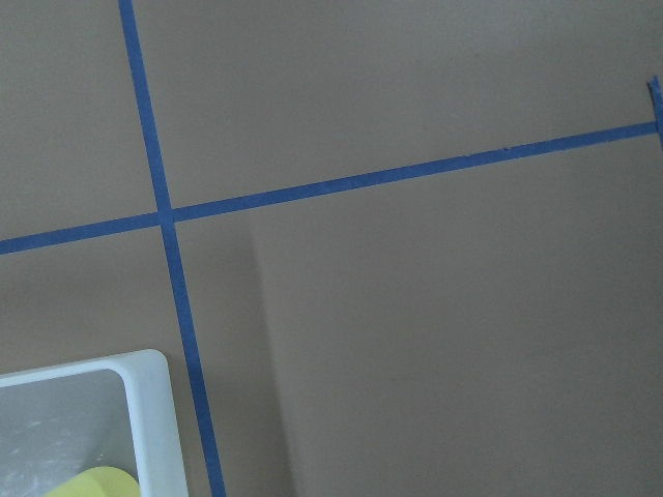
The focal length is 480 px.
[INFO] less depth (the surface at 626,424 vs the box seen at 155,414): The box seen at 155,414.
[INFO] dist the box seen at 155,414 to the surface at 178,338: 73 mm.
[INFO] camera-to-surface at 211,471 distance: 351 mm.
